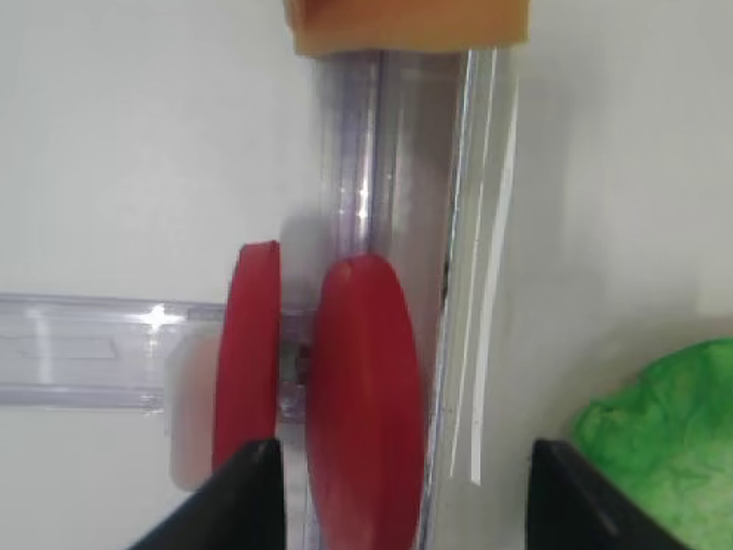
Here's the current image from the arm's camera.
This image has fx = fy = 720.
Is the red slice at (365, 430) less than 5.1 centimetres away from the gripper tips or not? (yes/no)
yes
